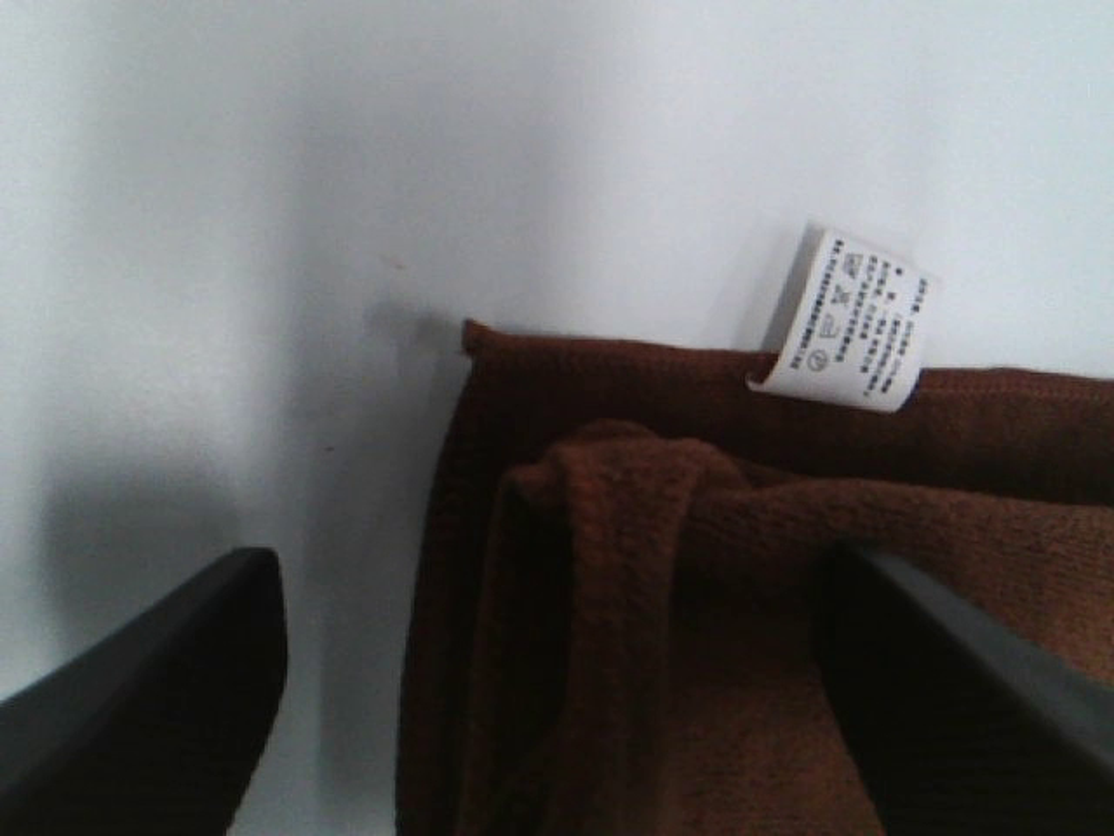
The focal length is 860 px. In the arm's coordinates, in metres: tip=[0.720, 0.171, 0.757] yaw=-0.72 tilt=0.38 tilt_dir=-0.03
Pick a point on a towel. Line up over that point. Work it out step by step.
Towel: at (613, 680)
Going straight down, the gripper lands at: (553, 605)
Offset right in the picture ~ 0.001 m
Offset up in the picture ~ -0.001 m
Picture right, in the arm's axes = (cos(yaw), sin(yaw)) = (cos(-0.72), sin(-0.72)) = (0.752, -0.659)
Picture up, in the arm's axes = (-sin(yaw), cos(yaw)) = (0.659, 0.752)
Move = offset right * picture right + offset up * picture up = 0.001 * (0.752, -0.659) + (-0.001) * (0.659, 0.752) = (0.000, -0.001) m
Goal = tip + move = (0.720, 0.171) + (0.000, -0.001) = (0.720, 0.170) m
Length of the move = sqrt(0.000**2 + (-0.001)**2) = 0.001 m
Already lined up (within 0.02 m)? 0.001 < 0.02, so yes
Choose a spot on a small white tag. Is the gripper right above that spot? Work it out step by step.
Small white tag: at (853, 349)
Going straight down, the gripper lands at: (553, 605)
Offset right in the picture ~ 0.064 m
Offset up in the picture ~ 0.033 m
Picture right, in the arm's axes = (cos(yaw), sin(yaw)) = (cos(-0.72), sin(-0.72)) = (0.752, -0.659)
Picture up, in the arm's axes = (-sin(yaw), cos(yaw)) = (0.659, 0.752)
Move = offset right * picture right + offset up * picture up = 0.064 * (0.752, -0.659) + 0.033 * (0.659, 0.752) = (0.070, -0.017) m
Goal = tip + move = (0.720, 0.171) + (0.070, -0.017) = (0.790, 0.154) m
Length of the move = sqrt(0.070**2 + (-0.017)**2) = 0.072 m
Lined up (within 0.02 m)? 0.072 >= 0.02, so no
